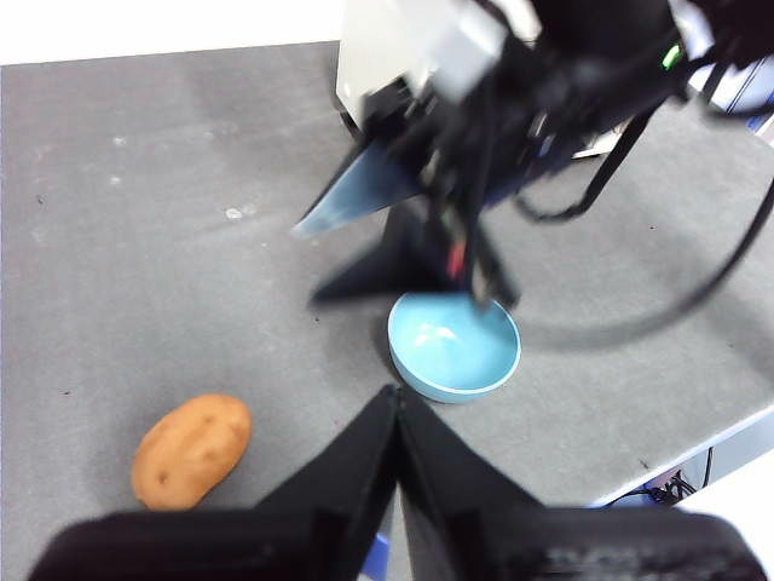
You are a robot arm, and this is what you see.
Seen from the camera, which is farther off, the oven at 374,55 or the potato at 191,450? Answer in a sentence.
Of the oven at 374,55 and the potato at 191,450, the one farther from the camera is the oven.
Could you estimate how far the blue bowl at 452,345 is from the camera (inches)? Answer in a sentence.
The distance between the lens and the blue bowl at 452,345 is 21.1 in.
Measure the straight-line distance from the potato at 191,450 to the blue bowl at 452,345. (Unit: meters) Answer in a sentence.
Going straight from the potato at 191,450 to the blue bowl at 452,345 covers 0.256 m.
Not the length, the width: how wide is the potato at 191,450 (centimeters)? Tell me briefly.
For the potato at 191,450, the width is 6.3 cm.
